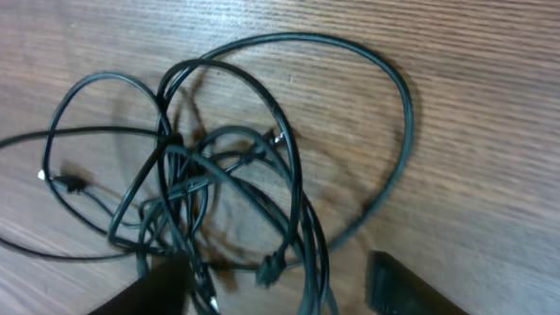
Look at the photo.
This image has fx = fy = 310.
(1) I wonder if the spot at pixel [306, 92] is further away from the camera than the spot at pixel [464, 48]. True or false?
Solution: true
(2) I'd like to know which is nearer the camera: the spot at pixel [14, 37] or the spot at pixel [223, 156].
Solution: the spot at pixel [223, 156]
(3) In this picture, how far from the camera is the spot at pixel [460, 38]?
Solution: 11.4 cm
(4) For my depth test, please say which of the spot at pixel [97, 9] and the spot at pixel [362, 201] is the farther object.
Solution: the spot at pixel [97, 9]
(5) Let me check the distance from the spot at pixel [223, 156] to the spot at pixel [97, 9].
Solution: 11.0 cm
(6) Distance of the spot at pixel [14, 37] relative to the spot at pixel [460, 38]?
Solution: 26.5 cm
